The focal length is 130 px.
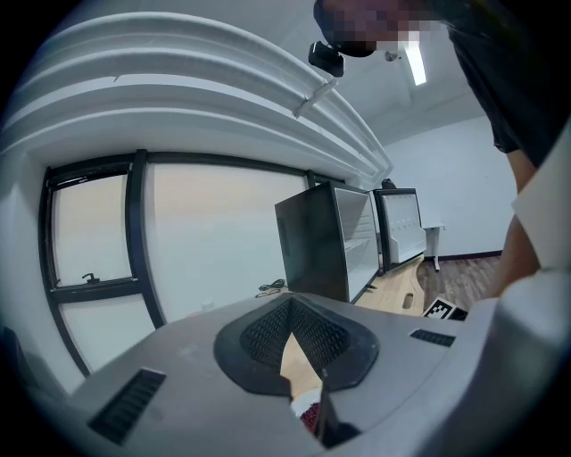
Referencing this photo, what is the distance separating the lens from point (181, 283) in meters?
0.74

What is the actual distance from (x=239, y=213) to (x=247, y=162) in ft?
1.55

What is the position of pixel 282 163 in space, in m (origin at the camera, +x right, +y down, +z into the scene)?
(-0.058, -0.666, 1.330)

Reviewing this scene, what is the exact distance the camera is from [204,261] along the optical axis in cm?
85.8

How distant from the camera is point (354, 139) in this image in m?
1.32

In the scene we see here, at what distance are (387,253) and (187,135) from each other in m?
1.40

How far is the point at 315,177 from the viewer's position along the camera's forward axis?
1.68 metres

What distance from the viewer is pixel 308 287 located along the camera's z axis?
56.1 cm

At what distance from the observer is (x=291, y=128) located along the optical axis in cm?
109.0

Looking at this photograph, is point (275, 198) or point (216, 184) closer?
point (216, 184)

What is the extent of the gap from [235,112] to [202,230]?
906 millimetres

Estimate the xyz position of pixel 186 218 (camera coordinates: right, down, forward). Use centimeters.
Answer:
(-70.9, -6.5, 81.9)

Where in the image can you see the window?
(215, 242)

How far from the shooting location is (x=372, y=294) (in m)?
0.51

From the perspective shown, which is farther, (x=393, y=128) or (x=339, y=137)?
(x=393, y=128)

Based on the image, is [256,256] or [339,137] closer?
[256,256]

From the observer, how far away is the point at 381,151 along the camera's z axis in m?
1.58

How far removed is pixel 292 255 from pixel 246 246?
570 mm
